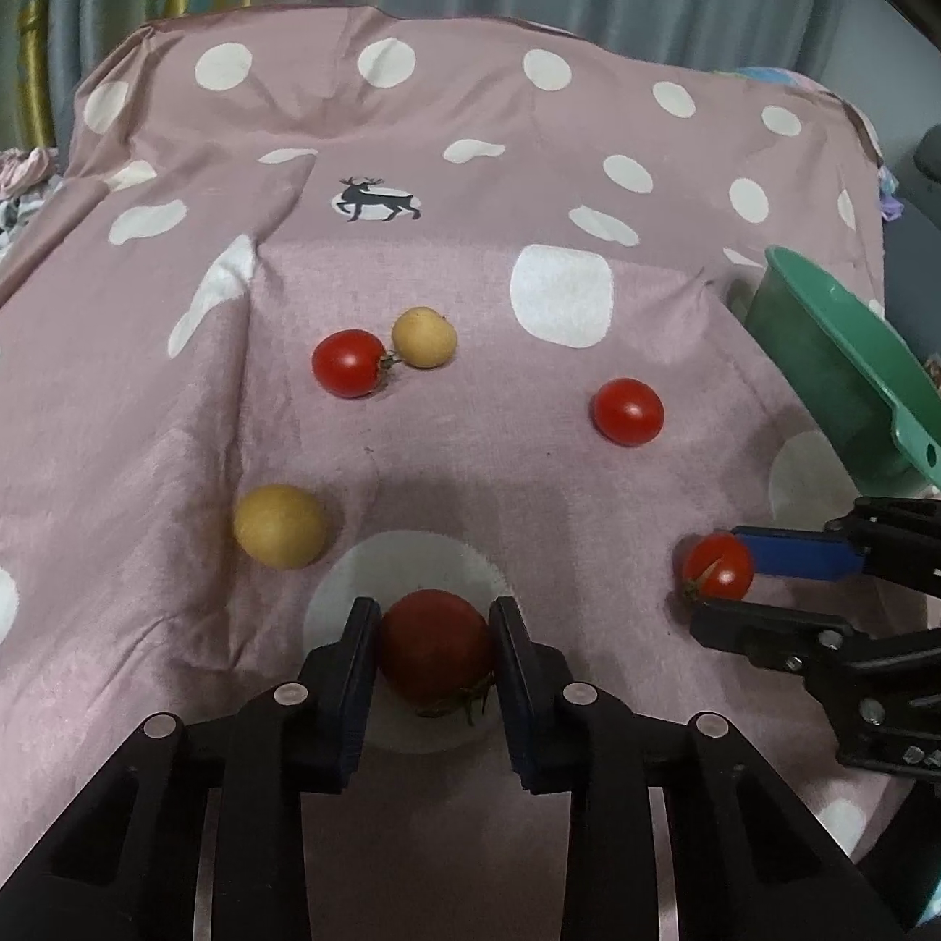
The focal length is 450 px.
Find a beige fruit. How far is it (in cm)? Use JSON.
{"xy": [281, 527], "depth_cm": 11.9}
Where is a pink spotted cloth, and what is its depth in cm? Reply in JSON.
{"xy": [64, 436], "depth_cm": 14.6}
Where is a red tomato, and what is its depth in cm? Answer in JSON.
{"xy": [627, 410], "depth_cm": 16.7}
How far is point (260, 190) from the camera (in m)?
0.280
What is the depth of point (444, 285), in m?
0.203
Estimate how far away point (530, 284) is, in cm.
21.4
